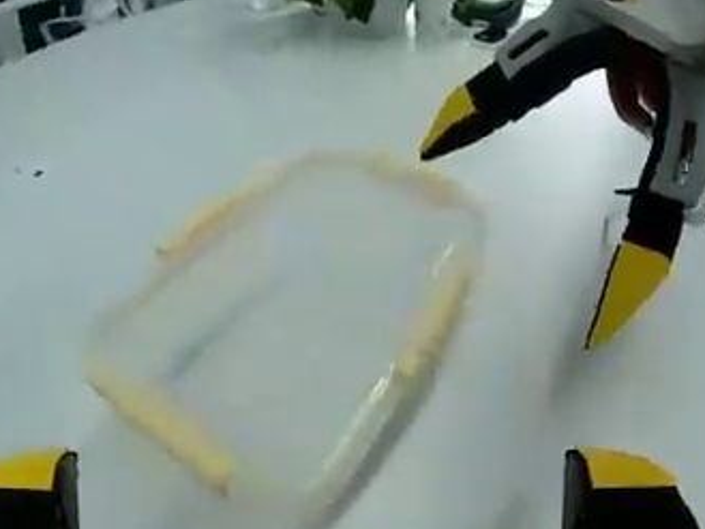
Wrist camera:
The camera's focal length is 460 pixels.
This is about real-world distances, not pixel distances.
### Distance of the point at (x=682, y=223) relative to the point at (x=28, y=155)?
547 mm

### How far is the point at (x=97, y=54) from me, looking through this camera?
655 mm

### Let me know the depth of the point at (x=28, y=155).
386 mm

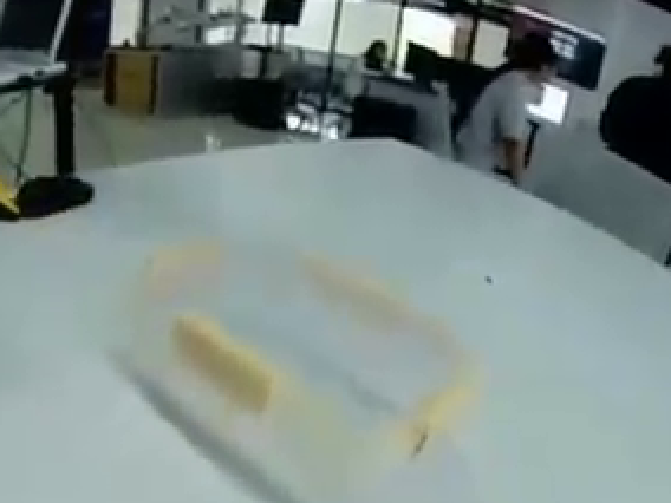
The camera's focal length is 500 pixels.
### Distance of the container at (x=301, y=362) relative to the point at (x=322, y=57)?
5276 mm

### How far is the point at (x=190, y=456) from me, looking through this camera?
235 mm

### Let me know the depth of the container at (x=301, y=362).
333 mm

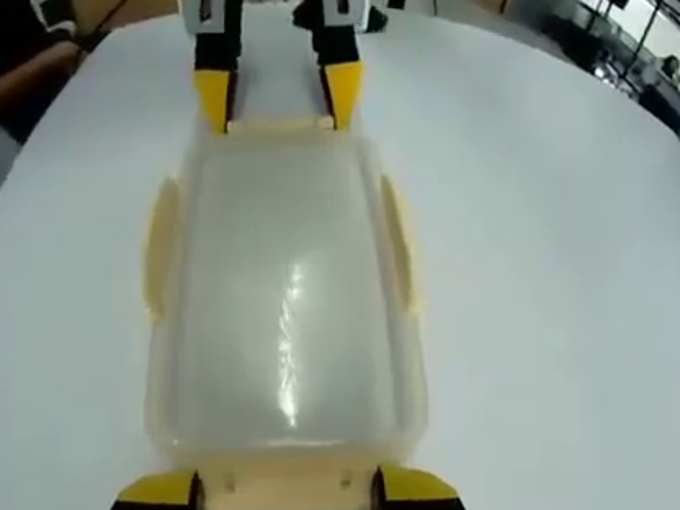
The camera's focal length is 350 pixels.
### Distance of the point at (x=201, y=391) relative to the point at (x=54, y=344)?
82 mm

### How far is the container at (x=283, y=304) from me, looking through this camera?
146 mm

### Let me know the depth of the point at (x=54, y=344).
120 mm

